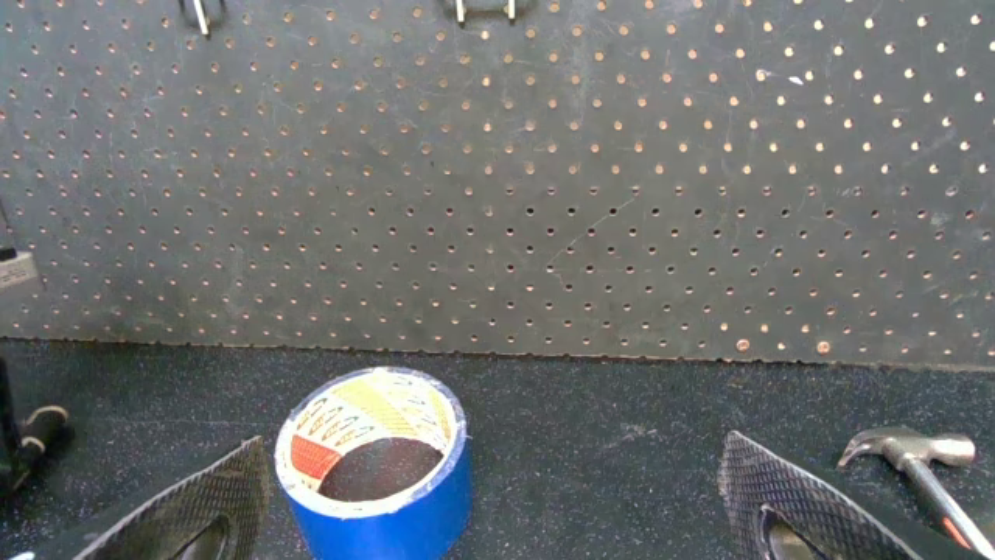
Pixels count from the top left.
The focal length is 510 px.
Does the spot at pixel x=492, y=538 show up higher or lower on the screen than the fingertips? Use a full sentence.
In the image, the spot at pixel x=492, y=538 appears lower than the fingertips.

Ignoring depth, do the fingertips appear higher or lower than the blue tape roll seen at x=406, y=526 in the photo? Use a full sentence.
The fingertips are higher in the photo.

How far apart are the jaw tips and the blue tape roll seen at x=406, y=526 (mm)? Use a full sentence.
The gap between the jaw tips and the blue tape roll is about 140 millimetres.

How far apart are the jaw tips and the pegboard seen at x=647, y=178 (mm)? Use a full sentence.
The gap between the jaw tips and the pegboard is about 242 millimetres.

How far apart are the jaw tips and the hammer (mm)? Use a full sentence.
The gap between the jaw tips and the hammer is about 274 millimetres.

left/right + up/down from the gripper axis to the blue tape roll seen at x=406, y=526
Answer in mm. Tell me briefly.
It's 39 millimetres to the left and 117 millimetres down.

